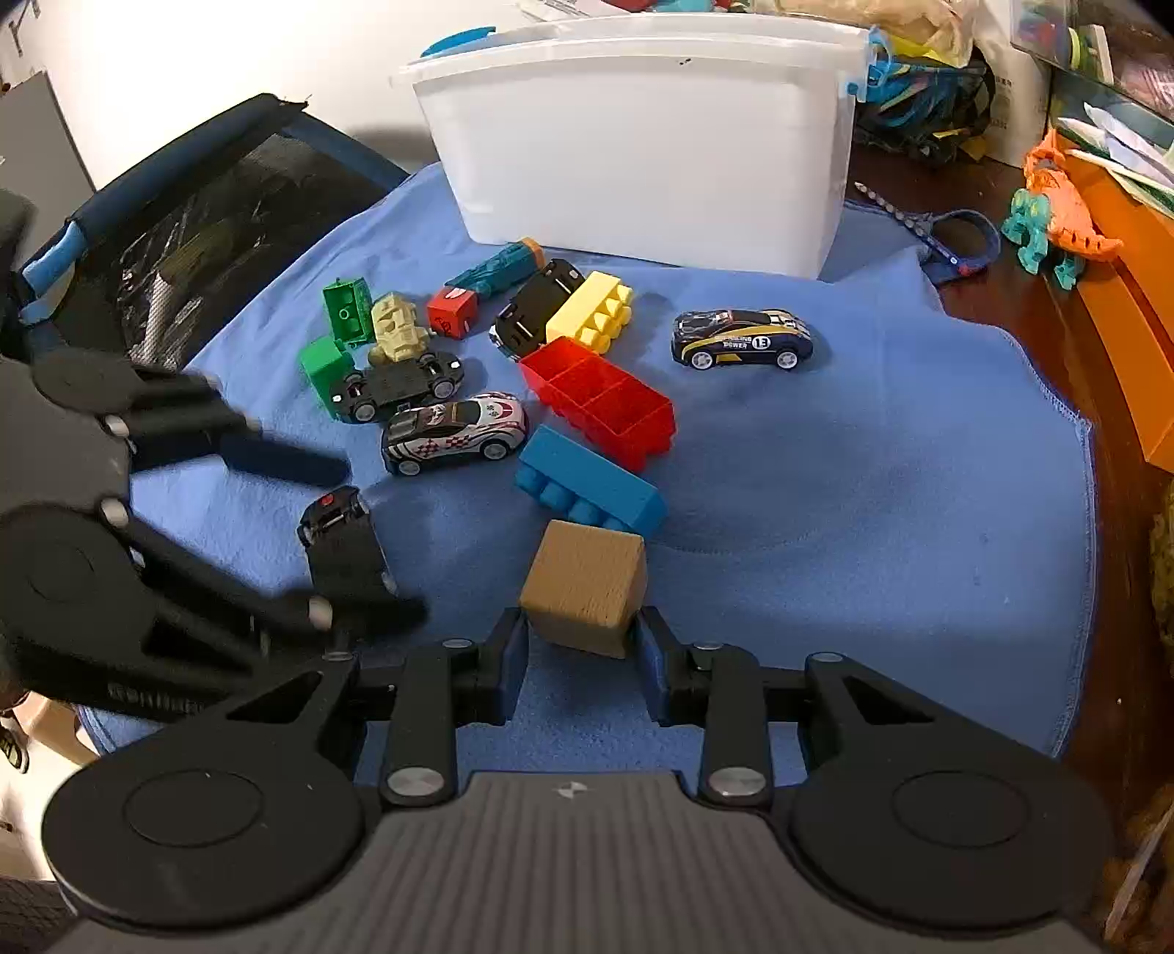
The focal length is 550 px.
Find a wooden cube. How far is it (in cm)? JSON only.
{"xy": [584, 591], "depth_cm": 13.5}
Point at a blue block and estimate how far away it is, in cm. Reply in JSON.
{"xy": [588, 489], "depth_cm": 18.0}
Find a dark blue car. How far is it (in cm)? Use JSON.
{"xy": [742, 340], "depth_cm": 22.6}
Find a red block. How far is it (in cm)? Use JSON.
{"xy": [602, 401], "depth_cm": 20.1}
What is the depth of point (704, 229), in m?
0.264
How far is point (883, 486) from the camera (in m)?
0.188
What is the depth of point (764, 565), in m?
0.178
